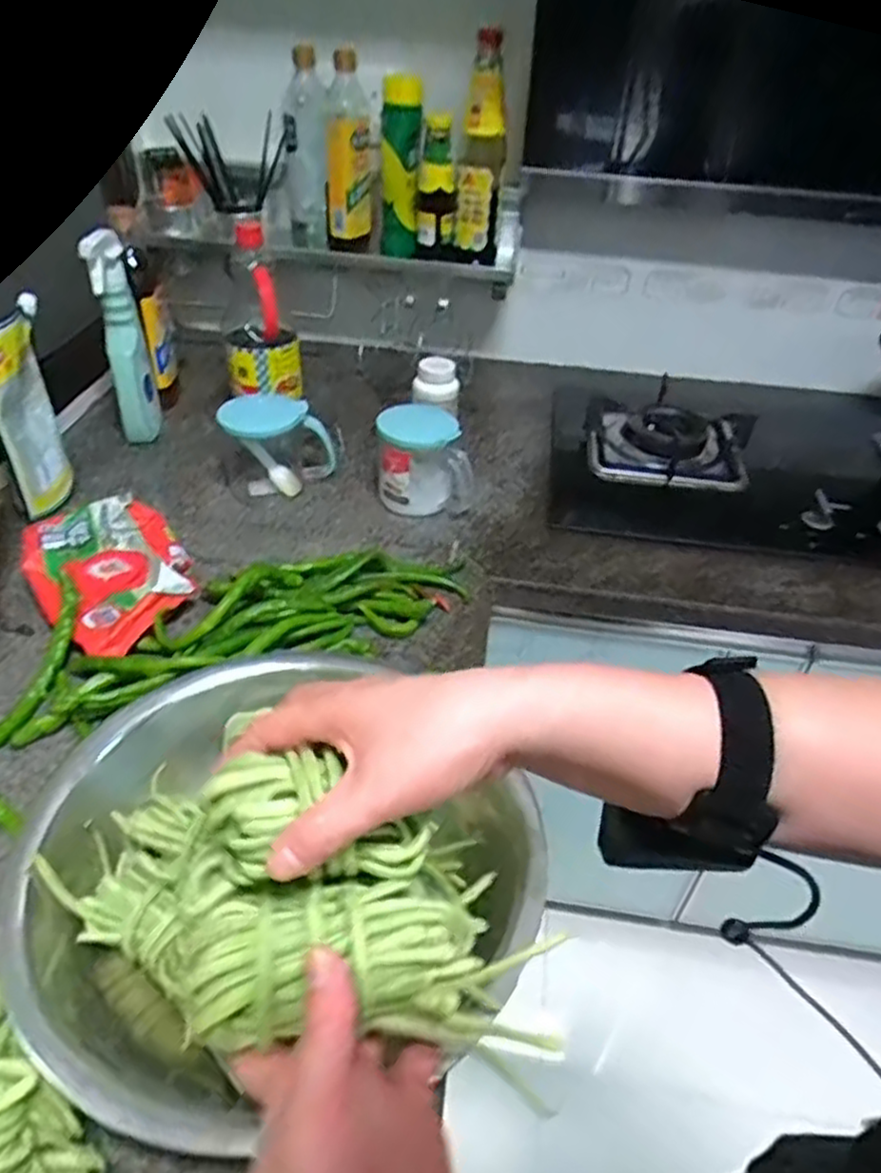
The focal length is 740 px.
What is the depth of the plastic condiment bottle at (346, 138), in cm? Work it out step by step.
Edges: (350, 46), (348, 251)
Physical span: about 27.8 cm
Span in the image = sqrt((350 - 348)^2 + (251 - 46)^2) = 205 px
Depth = focal length * physical span / span in the image = 740 * 27.8 / 205 = 100.4 cm
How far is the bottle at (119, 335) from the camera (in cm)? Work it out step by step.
Edges: (96, 229), (149, 443)
Physical span: about 27.7 cm
Span in the image = sqrt((149 - 96)^2 + (443 - 229)^2) = 220 px
Depth = focal length * physical span / span in the image = 740 * 27.7 / 220 = 93.2 cm
